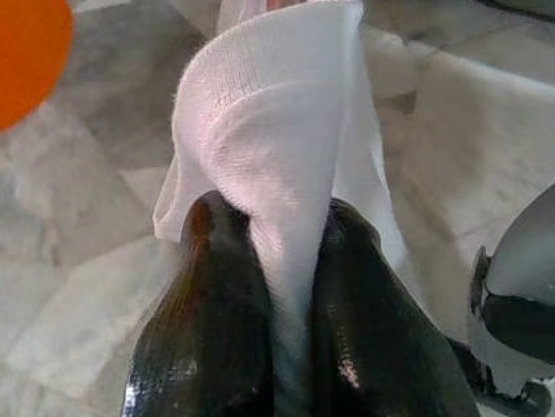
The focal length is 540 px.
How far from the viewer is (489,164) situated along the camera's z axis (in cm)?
92.1

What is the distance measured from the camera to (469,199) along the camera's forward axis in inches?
35.15

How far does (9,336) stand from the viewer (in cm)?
83.4

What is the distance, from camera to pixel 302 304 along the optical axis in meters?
0.068

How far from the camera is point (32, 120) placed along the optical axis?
40.37 inches

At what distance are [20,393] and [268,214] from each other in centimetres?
86.9

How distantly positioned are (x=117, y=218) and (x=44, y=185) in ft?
0.550

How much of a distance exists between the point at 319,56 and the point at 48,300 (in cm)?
89.1

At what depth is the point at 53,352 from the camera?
2.684 feet

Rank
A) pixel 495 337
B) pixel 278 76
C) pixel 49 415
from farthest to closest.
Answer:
pixel 49 415
pixel 495 337
pixel 278 76

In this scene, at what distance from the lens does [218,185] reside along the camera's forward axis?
75mm

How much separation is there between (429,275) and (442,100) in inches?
13.36

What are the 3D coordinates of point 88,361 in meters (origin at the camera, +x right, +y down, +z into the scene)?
(-0.291, 0.235, 0.808)

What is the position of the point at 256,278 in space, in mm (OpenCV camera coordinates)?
(-3, 8, 66)

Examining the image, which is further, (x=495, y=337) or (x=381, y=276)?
(x=495, y=337)

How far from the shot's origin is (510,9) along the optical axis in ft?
3.514

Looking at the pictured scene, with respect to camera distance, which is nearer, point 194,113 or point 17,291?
point 194,113

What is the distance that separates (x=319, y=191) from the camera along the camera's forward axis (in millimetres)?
71

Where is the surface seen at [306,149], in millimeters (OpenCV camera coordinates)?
(4, -8, 70)

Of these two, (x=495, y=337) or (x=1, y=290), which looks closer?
(x=495, y=337)

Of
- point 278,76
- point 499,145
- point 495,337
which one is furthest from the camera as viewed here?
point 499,145

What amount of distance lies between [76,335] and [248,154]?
2.773 ft

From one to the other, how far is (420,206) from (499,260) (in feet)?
1.628
